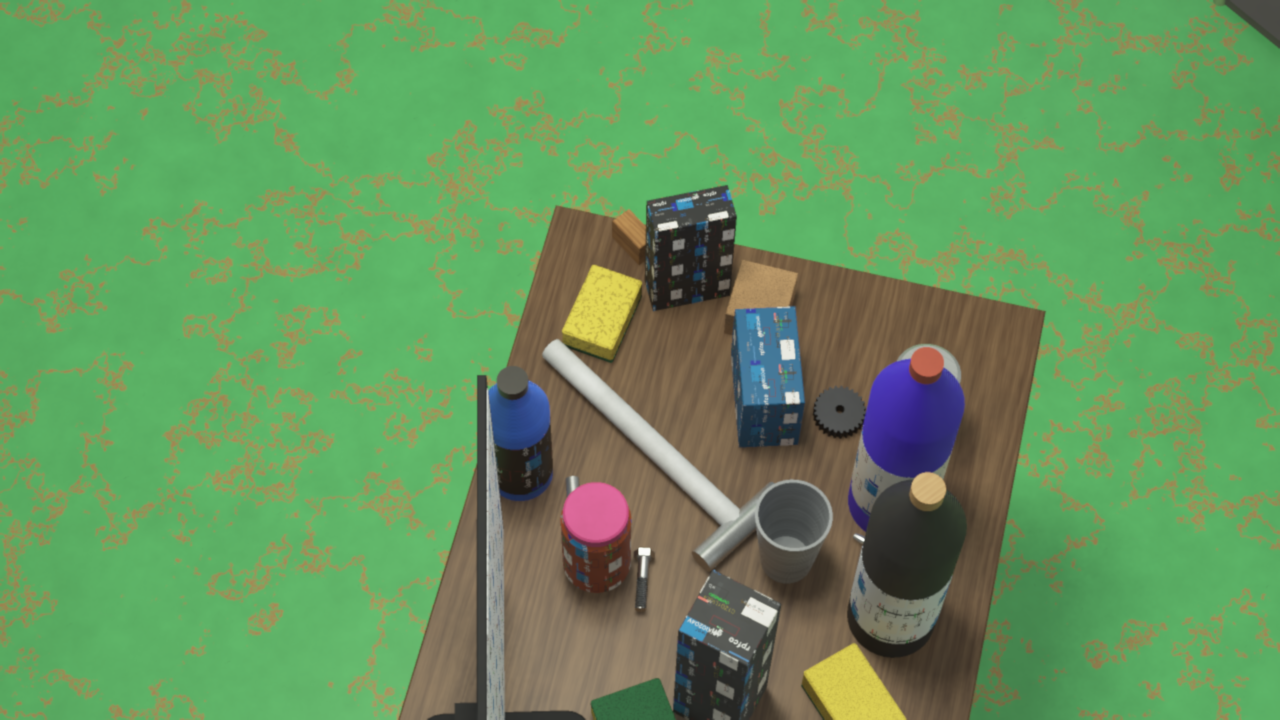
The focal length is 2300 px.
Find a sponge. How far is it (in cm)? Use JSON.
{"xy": [602, 313], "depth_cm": 240.4}
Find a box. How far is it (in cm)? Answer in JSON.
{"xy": [689, 247], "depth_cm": 234.0}
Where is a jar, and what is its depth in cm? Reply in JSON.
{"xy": [596, 537], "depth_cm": 218.4}
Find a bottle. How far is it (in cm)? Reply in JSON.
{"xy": [521, 435], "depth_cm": 221.1}
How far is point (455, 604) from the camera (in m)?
2.29
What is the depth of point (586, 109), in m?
3.36
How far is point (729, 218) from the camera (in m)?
2.31
